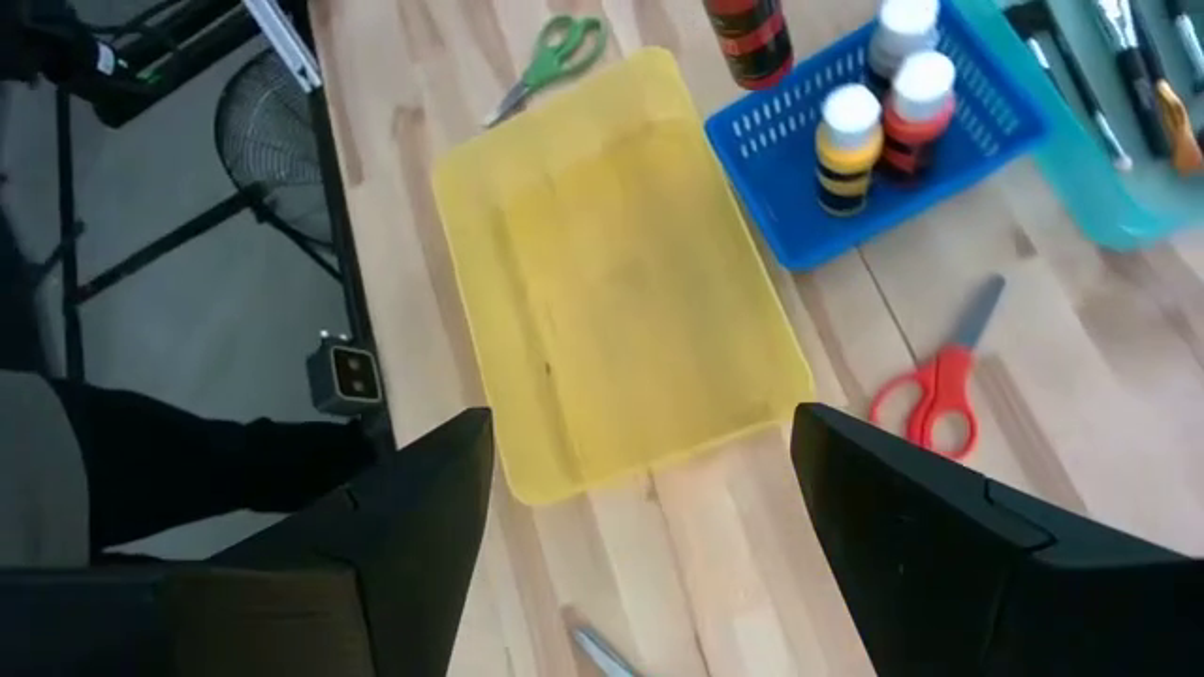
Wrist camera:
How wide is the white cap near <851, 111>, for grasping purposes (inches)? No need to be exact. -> 1 inch
